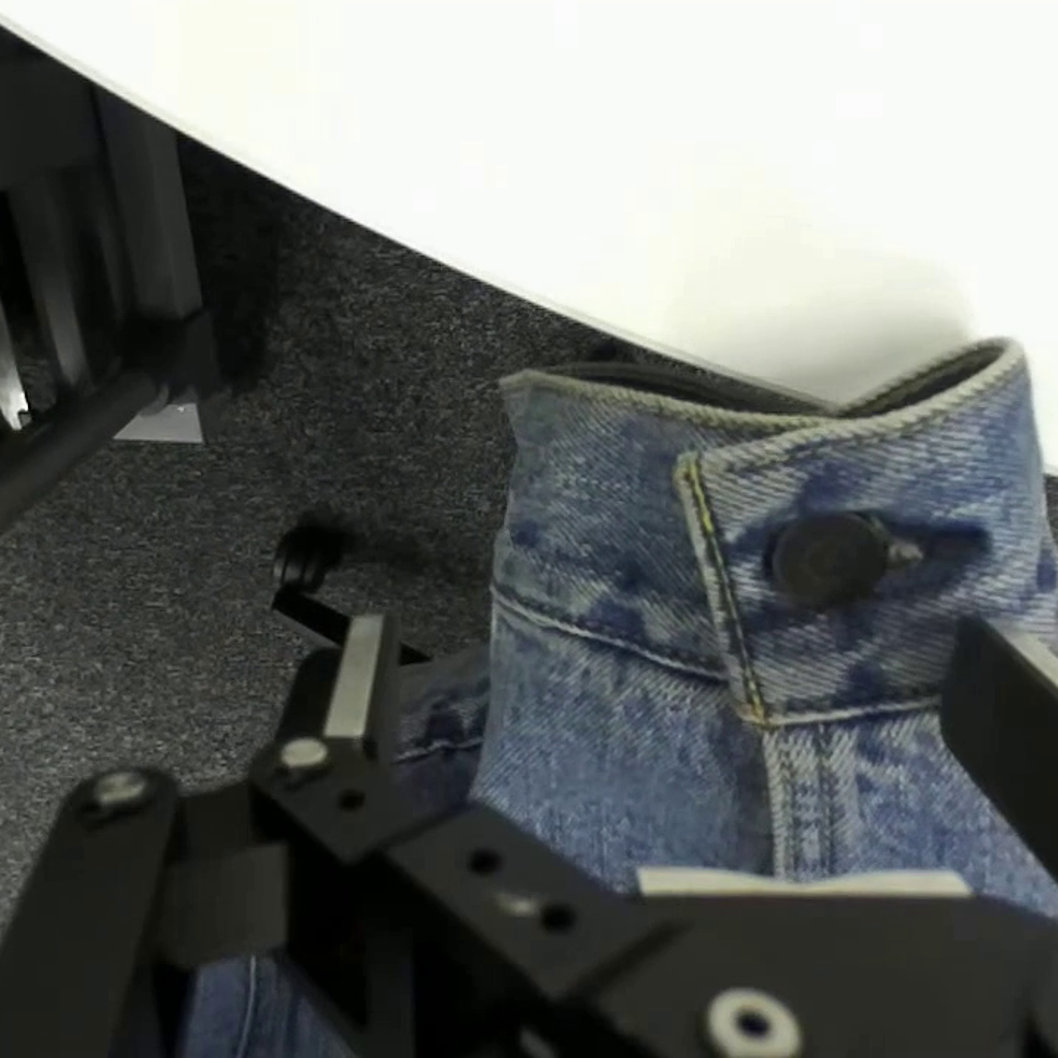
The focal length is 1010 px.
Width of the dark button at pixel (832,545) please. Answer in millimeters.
19 mm
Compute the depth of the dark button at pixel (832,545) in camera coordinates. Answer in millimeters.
161 mm
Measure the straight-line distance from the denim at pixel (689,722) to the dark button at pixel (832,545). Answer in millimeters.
48 mm
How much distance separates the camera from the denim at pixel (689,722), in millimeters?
191 mm
